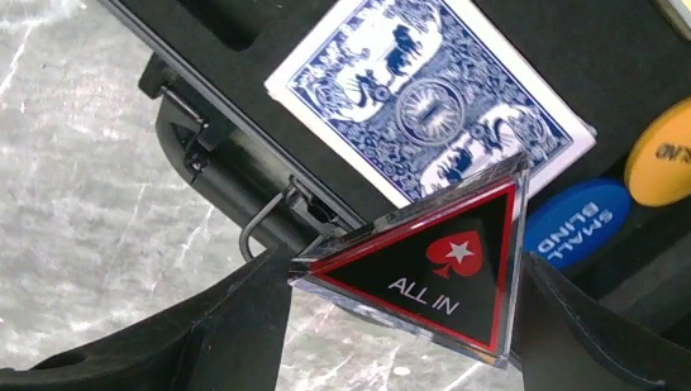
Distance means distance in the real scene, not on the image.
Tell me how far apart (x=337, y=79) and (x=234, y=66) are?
3.6cm

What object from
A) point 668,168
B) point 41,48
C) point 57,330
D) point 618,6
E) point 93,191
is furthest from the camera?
point 57,330

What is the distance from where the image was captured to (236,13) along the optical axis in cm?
19.8

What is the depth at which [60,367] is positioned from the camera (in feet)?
0.247

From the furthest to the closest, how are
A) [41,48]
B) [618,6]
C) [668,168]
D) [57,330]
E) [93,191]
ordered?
1. [57,330]
2. [93,191]
3. [41,48]
4. [668,168]
5. [618,6]

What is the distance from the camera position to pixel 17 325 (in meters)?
0.319

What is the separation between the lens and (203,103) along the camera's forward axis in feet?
0.653

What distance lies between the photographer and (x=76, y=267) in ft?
0.978

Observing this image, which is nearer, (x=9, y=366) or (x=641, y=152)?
(x=641, y=152)

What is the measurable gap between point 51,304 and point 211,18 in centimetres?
19.8

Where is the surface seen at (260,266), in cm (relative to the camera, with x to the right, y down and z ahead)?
(-1.9, 1.6, 12.8)

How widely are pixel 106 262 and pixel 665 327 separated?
27.0 centimetres

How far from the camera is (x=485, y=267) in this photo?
0.462ft

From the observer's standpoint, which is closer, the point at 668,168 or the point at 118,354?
the point at 118,354

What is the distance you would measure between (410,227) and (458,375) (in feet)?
0.597

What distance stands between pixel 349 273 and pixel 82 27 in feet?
0.577

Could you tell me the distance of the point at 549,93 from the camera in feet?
0.552

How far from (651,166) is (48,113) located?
255 mm

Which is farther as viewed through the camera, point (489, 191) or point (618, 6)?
point (618, 6)

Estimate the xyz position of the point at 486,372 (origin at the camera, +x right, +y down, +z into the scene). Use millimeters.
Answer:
(76, 95, 287)

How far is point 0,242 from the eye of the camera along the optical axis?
29.8cm

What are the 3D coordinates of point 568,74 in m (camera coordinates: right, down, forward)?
(0.073, -0.040, 0.170)

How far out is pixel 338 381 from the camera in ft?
0.994
